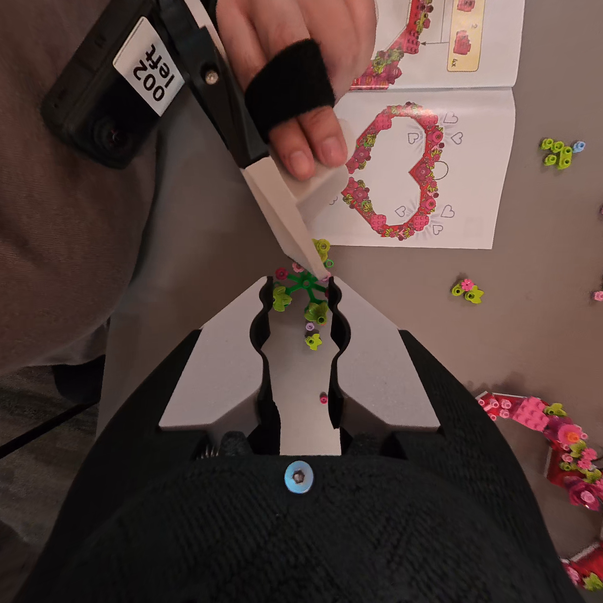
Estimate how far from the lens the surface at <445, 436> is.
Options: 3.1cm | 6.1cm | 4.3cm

6.1cm

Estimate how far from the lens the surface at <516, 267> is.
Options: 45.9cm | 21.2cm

21.2cm

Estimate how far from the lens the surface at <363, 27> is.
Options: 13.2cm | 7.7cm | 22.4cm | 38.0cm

13.2cm

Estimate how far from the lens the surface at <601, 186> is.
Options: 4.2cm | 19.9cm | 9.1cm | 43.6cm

19.9cm

